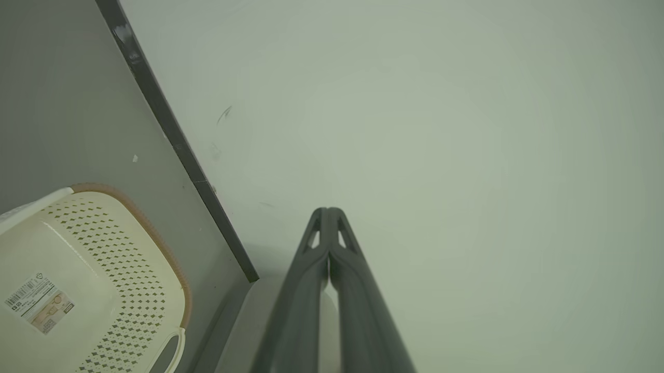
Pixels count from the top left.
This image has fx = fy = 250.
Need depth of the point at (445, 60) from the camera. Give it in centimetres. Reply in plain English.
Answer: From where the picture was taken, the point at (445, 60) is about 31.1 centimetres away.
Need depth of the point at (441, 187) from the camera. Give it in centimetres. Reply in plain English.
Answer: From where the picture was taken, the point at (441, 187) is about 40.0 centimetres away.
Need depth of the point at (505, 202) from the camera. Give it in centimetres. Reply in plain English.
Answer: From where the picture was taken, the point at (505, 202) is about 39.4 centimetres away.
Need depth of the point at (477, 173) from the camera. Give it in centimetres. Reply in plain English.
Answer: From where the picture was taken, the point at (477, 173) is about 37.9 centimetres away.
Need depth of the point at (484, 41) from the camera. Give it in centimetres. Reply in plain English.
Answer: From where the picture was taken, the point at (484, 41) is about 29.4 centimetres away.
